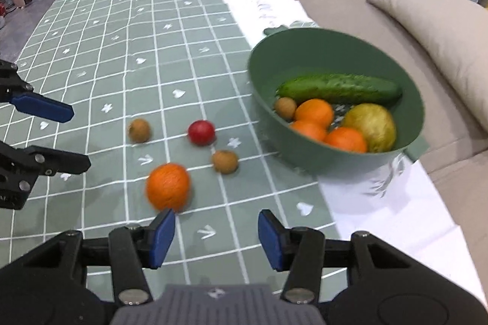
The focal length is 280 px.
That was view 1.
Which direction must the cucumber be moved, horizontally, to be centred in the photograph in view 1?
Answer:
left
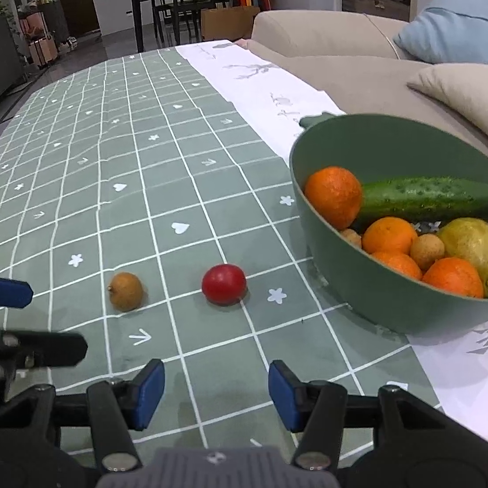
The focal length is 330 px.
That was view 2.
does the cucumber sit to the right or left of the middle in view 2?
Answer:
right
